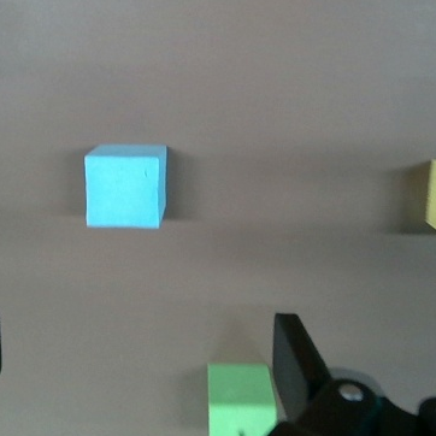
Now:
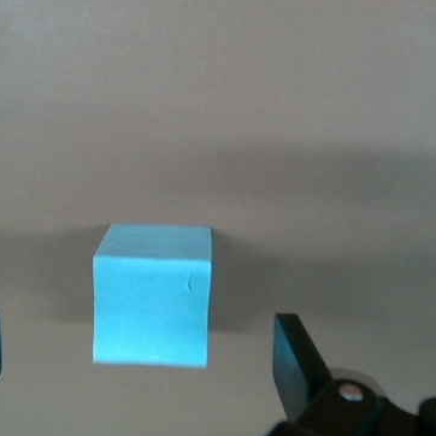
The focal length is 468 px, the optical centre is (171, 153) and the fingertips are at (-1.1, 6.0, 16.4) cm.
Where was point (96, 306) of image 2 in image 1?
[88, 188]
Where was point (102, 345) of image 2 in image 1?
[92, 214]
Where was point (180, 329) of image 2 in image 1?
[141, 202]
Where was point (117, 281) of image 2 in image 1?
[100, 171]
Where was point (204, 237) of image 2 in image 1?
[159, 149]
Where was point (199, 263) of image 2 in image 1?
[151, 159]
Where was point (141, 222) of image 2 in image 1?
[119, 142]
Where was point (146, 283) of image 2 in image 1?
[119, 172]
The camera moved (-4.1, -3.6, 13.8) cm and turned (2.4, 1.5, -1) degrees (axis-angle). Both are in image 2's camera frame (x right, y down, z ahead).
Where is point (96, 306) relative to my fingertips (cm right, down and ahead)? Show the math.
Match in image 1: (88, 188)
Lens distortion: small
Without the rotation = (88, 188) rotated by (-2.4, -1.5, 1) degrees = (74, 206)
Disparity in y = 206 − 306 = -100 px
Pixels from centre = 206 − 153 = 53 px
Depth = (focal length × move down − pixels from centre × move ahead) ÷ disparity = (468 × (-3.6) − 53 × 13.8) ÷ (-100) = (-1684.8 − 731.4) ÷ (-100) = -2416.2 ÷ (-100) = 24.2 cm
Right of the camera = (x − centre x) × depth ÷ focal length = (96 − 171) × 24.2 ÷ 468 = -3.9 cm
Down from the camera = (y − centre y) × depth ÷ focal length = (306 − 153) × 24.2 ÷ 468 = 7.9 cm
Offset = (right, down, depth) − fingertips = (-3.9, 7.9, 24.2) − (-1.1, 6.0, 16.4) = (-2.8, 1.9, 7.8) cm
Between the fingers? no
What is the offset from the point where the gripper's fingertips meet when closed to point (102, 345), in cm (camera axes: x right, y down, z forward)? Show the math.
Match in image 1: (92, 214)
Lens distortion: small
Without the rotation = (92, 214) rotated by (-2.4, -1.5, 1) degrees = (78, 233)
Disparity in y = 233 − 345 = -112 px
Pixels from centre = 233 − 153 = 80 px
Depth = (focal length × move down − pixels from centre × move ahead) ÷ disparity = (468 × (-3.6) − 80 × 13.8) ÷ (-112) = (-1684.8 − 1104) ÷ (-112) = -2788.8 ÷ (-112) = 24.9 cm
Right of the camera = (x − centre x) × depth ÷ focal length = (102 − 171) × 24.9 ÷ 468 = -3.7 cm
Down from the camera = (y − centre y) × depth ÷ focal length = (345 − 153) × 24.9 ÷ 468 = 10.2 cm
Offset = (right, down, depth) − fingertips = (-3.7, 10.2, 24.9) − (-1.1, 6.0, 16.4) = (-2.6, 4.2, 8.5) cm
Between the fingers? no
